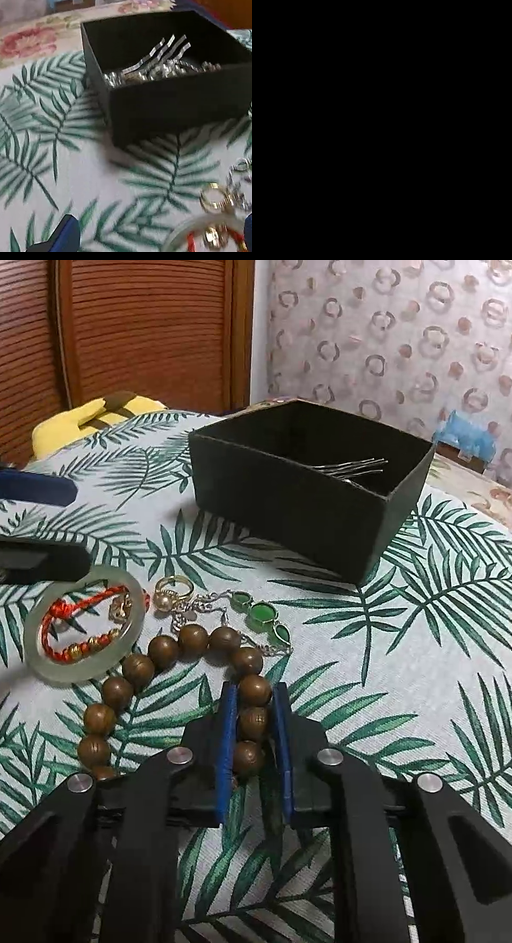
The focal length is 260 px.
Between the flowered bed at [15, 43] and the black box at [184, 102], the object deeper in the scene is the flowered bed.
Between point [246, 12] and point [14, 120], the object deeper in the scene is point [246, 12].
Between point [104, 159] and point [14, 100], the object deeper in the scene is point [14, 100].
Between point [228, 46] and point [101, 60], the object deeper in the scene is point [101, 60].
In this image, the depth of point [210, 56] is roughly 25.5 cm.
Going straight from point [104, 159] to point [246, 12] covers 170.1 cm.
